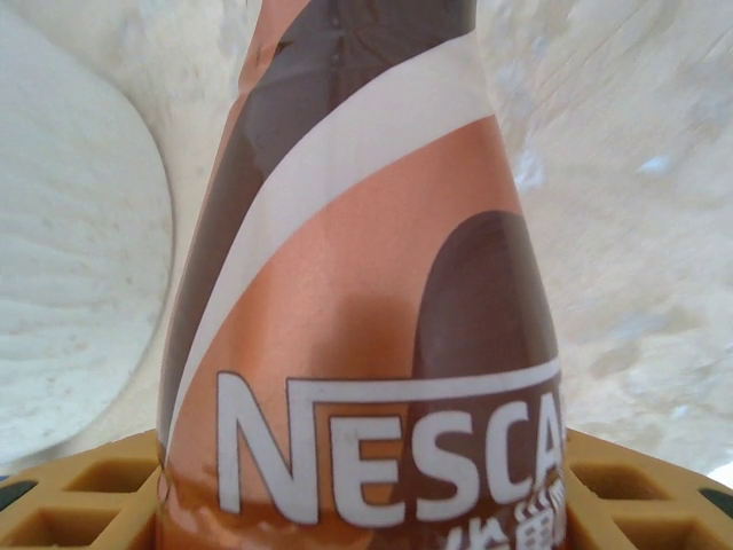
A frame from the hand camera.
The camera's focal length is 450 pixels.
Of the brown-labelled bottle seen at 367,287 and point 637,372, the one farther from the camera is point 637,372.
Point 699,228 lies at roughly 6 inches from the camera.
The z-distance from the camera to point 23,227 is 6 inches.
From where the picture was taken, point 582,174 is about 7 inches away.
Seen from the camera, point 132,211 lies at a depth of 8 inches.
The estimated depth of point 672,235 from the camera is 6 inches.
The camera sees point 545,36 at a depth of 7 inches.
